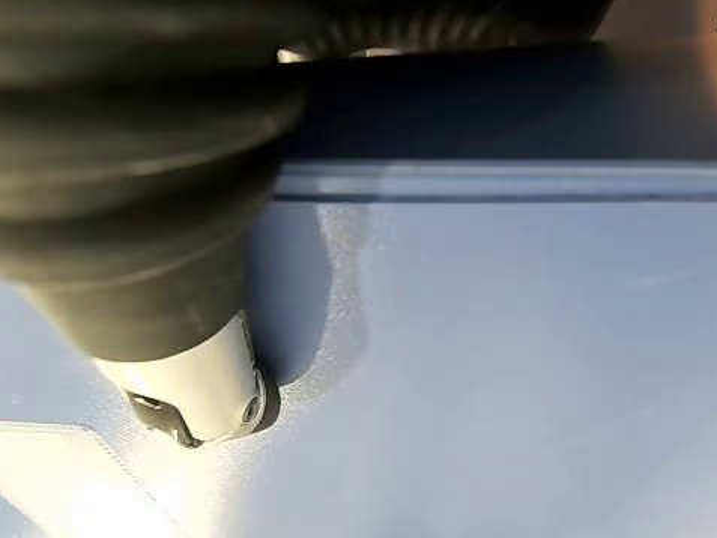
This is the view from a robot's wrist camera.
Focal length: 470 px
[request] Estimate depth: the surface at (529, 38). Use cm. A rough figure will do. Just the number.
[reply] 11
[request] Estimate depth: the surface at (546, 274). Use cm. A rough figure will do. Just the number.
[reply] 9
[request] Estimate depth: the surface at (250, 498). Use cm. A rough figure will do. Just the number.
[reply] 14
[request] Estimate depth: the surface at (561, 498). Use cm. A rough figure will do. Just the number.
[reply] 13
